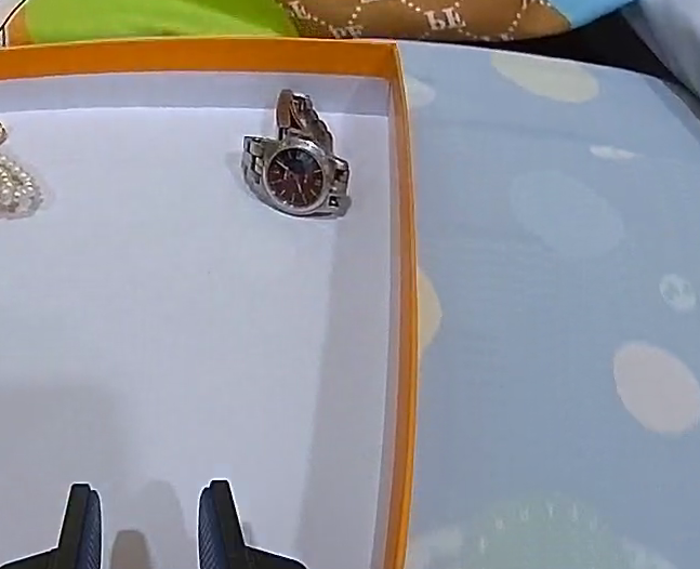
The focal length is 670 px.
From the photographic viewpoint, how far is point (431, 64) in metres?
0.289

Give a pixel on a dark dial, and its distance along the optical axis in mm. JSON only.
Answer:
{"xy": [296, 169], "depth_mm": 207}

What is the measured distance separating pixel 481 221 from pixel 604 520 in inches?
4.06

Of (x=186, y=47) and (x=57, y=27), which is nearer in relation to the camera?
(x=186, y=47)

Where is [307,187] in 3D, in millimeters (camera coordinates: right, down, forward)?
(-12, -30, 208)

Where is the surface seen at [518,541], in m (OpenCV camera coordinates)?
(0.041, 0.056, 0.143)

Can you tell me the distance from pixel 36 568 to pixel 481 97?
0.245 metres

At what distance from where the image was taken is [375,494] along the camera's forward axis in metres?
0.149

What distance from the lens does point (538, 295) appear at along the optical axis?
196 millimetres

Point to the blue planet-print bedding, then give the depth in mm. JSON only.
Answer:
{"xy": [686, 374], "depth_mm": 179}

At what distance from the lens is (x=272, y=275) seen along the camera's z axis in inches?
7.60

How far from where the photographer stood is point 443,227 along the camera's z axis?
0.213m

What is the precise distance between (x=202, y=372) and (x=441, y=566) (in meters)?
0.077

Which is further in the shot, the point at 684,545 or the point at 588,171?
the point at 588,171

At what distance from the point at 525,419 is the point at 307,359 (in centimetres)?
5.9

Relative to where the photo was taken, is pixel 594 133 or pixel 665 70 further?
pixel 665 70

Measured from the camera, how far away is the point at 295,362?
0.566 feet

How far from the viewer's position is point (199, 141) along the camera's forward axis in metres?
0.234

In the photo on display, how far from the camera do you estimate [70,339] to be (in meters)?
0.172
